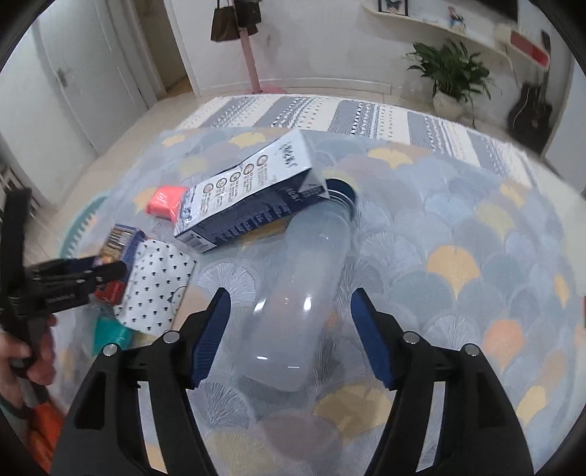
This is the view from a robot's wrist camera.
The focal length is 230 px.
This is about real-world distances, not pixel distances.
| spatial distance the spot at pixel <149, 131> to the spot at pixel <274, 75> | 104 cm. |
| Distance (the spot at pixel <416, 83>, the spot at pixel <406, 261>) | 153 cm. |
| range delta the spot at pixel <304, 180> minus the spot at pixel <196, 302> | -3 cm. |
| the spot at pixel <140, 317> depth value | 15 cm. |
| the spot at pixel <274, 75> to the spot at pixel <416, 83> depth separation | 26 cm. |
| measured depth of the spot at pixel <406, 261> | 18 cm. |
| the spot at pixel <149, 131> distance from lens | 136 cm. |
